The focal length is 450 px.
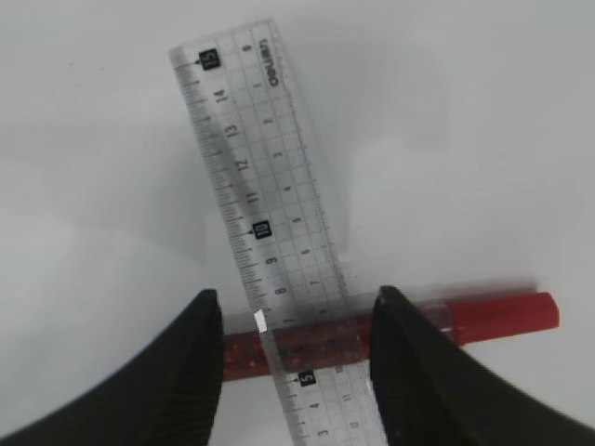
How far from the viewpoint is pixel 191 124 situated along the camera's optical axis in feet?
0.435

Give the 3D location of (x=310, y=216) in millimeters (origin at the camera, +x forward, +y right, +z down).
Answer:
(140, 3, 3)

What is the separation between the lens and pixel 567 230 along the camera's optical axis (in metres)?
0.146

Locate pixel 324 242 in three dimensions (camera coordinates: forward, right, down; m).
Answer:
(0.143, 0.008, 0.012)

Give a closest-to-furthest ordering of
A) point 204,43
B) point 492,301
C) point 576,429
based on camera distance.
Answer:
point 576,429
point 204,43
point 492,301

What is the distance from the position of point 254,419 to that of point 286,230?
0.251 feet

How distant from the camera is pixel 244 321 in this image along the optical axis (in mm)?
153

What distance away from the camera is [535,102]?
0.438 ft

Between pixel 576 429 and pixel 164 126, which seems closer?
pixel 576 429

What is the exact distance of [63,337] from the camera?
0.154 metres

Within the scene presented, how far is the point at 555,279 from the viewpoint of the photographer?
152mm

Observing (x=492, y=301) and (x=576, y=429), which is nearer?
(x=576, y=429)

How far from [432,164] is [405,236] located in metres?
0.024

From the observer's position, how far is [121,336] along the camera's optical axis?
0.155 meters

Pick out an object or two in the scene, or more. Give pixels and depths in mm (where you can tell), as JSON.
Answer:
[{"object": "red glue stick", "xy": [465, 316], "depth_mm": 146}, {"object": "clear ruler", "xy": [269, 223]}]

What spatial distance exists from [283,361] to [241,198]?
54 millimetres

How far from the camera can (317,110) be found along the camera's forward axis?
132 mm

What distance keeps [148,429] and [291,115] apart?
0.298ft
